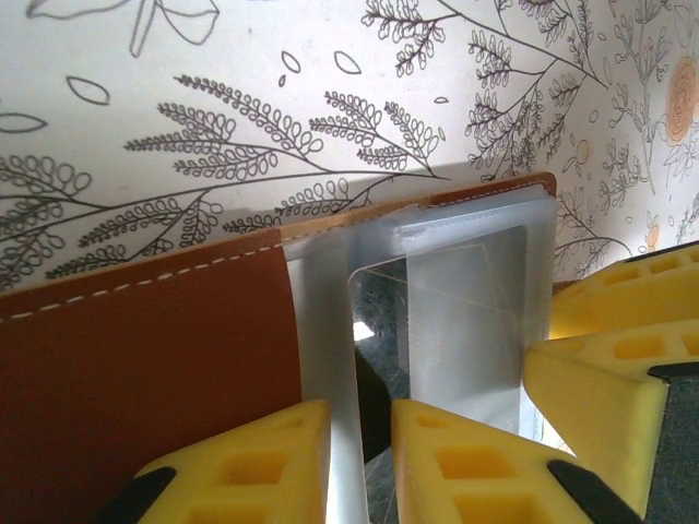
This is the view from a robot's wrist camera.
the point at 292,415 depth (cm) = 8
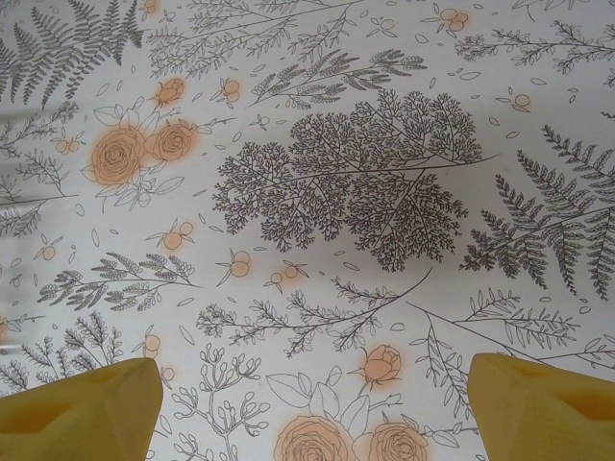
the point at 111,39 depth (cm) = 28
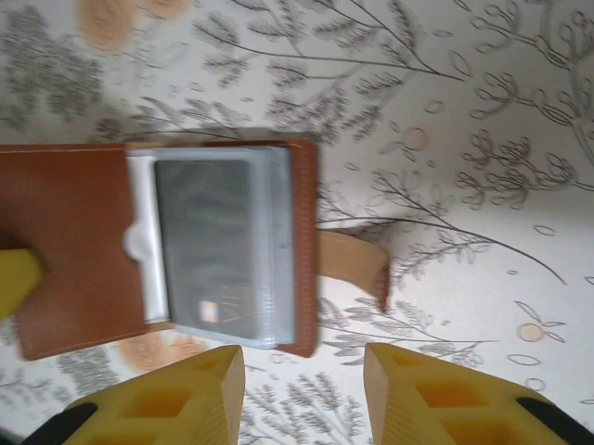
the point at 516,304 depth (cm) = 14
